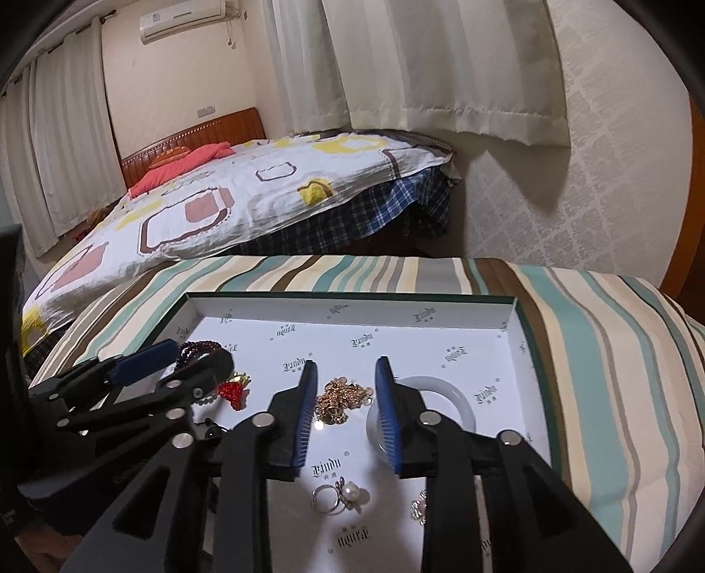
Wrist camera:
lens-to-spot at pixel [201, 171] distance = 121 cm.
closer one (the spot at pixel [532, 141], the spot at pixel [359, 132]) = The spot at pixel [532, 141].
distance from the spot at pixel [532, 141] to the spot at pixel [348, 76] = 77 cm.
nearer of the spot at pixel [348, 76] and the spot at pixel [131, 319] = The spot at pixel [131, 319].
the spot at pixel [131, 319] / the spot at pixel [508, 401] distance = 45 cm.
